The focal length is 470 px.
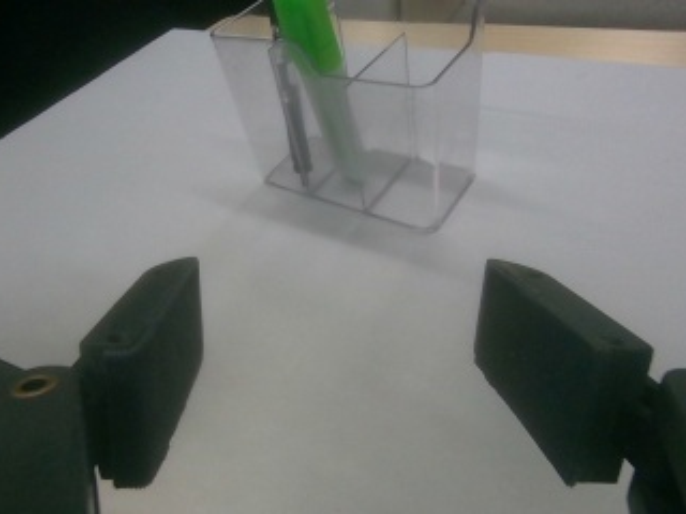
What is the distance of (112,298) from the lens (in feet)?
0.86

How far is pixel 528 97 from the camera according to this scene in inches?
13.12

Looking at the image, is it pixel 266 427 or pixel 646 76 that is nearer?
pixel 266 427

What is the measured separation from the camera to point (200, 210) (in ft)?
1.00

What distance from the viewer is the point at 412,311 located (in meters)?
0.23

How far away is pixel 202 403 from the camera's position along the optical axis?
0.21 metres

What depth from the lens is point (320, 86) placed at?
225 millimetres

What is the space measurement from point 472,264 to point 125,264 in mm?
204

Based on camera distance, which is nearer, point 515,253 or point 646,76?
point 515,253

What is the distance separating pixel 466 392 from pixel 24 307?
0.26 meters

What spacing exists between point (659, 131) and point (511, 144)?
80 millimetres

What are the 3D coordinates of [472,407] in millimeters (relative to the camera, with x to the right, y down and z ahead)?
(51, 60, 190)

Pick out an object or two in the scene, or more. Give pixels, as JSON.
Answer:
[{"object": "clear plastic organizer", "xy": [367, 108]}]

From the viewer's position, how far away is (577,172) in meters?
0.28

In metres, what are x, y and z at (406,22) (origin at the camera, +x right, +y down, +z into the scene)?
(0.032, -0.120, 0.242)

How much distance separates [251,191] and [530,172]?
17.2 cm

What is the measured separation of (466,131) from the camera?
244 millimetres

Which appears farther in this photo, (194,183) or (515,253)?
(194,183)
